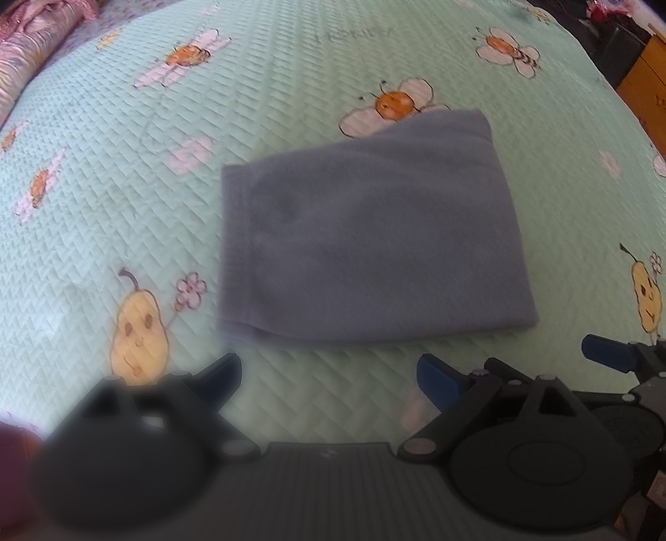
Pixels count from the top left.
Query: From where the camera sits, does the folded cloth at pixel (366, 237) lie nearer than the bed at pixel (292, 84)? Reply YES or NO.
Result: YES.
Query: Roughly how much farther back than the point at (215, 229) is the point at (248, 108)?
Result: About 4.8 cm.
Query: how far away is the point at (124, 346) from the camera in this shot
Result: About 24.5 cm.
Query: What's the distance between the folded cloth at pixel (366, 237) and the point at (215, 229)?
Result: About 14.7 cm.
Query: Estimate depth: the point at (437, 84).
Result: About 33.3 cm.
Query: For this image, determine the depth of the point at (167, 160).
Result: About 30.9 cm.
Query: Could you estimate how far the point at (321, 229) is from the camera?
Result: About 22.8 cm.
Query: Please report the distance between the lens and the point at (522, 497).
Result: About 4.0 cm.
